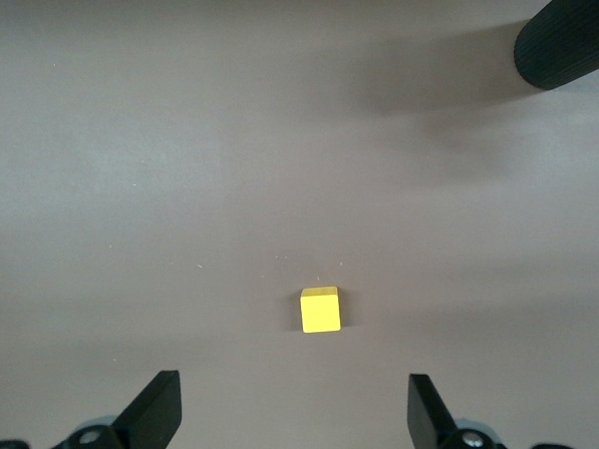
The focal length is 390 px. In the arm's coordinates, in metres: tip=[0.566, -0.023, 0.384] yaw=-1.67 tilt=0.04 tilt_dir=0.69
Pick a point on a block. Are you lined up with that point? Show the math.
Block: at (321, 309)
Going straight down, the gripper lands at: (320, 260)
Offset right in the image ≈ 0.002 m
Offset up in the image ≈ -0.057 m
Image right, in the arm's axes = (cos(yaw), sin(yaw)) = (cos(-1.67), sin(-1.67)) = (-0.099, -0.995)
Image up, in the arm's axes = (-sin(yaw), cos(yaw)) = (0.995, -0.099)
Move = offset right × image right + offset up × image up = 0.002 × (-0.099, -0.995) + (-0.057) × (0.995, -0.099) = (-0.057, 0.004) m
New position = tip + move = (0.566, -0.023) + (-0.057, 0.004) = (0.509, -0.019) m
Distance to move = √((-0.057)² + 0.004²) = 0.057 m
Lined up (within 0.02 m)? 0.057 ≥ 0.02, so no
